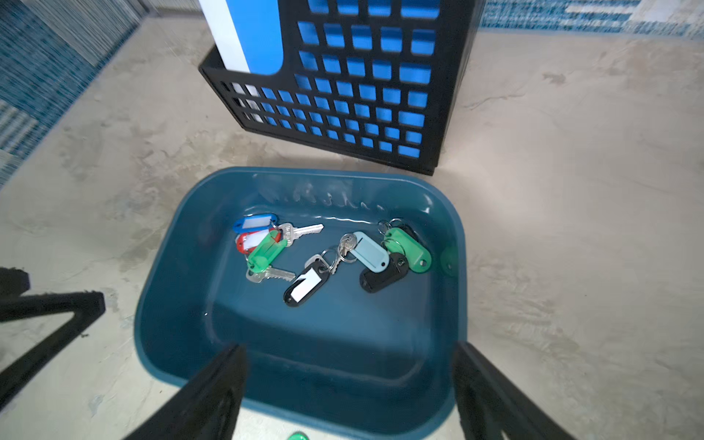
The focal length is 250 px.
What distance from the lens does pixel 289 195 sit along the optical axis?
25.9cm

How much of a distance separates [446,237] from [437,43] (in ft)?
0.413

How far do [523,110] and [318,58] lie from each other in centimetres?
23.5

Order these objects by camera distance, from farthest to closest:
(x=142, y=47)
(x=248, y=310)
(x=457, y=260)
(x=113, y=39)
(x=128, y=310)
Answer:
1. (x=113, y=39)
2. (x=142, y=47)
3. (x=128, y=310)
4. (x=248, y=310)
5. (x=457, y=260)

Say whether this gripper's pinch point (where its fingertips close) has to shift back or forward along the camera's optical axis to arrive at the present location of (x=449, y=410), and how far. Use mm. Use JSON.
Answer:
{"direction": "forward", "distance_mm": 49}

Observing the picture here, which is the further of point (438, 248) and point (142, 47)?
point (142, 47)

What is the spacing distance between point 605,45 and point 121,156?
2.166 feet

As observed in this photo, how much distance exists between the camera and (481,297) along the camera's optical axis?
0.710 ft

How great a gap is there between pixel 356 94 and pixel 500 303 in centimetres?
20.8

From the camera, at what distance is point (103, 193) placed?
35.1 centimetres

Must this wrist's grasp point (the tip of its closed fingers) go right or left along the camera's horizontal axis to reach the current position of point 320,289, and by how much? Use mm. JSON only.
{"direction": "left", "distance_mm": 27}

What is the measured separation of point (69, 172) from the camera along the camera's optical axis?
38.2 cm

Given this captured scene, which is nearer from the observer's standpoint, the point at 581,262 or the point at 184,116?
the point at 581,262

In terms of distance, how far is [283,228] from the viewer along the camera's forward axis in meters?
0.270

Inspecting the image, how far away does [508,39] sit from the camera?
32.0cm

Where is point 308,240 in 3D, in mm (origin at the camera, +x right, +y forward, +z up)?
(-42, 265, -23)

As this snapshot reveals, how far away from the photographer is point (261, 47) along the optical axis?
0.795ft

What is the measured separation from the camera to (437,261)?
22.7 centimetres

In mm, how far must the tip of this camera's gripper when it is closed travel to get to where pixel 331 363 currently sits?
141

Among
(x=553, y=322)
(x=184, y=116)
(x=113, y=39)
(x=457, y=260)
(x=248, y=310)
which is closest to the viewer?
(x=457, y=260)

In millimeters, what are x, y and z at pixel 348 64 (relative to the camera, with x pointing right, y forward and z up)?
(0, 192, 111)

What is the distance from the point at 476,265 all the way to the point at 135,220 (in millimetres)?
409

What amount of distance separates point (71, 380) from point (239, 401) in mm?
312

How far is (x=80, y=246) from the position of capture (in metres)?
0.321

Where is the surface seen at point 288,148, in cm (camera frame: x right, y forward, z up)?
(-7.6, 32.0, 8.3)

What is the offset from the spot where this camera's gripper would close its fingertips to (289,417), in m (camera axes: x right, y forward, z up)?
(-0.036, 0.058, -0.065)

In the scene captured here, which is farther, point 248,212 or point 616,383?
point 248,212
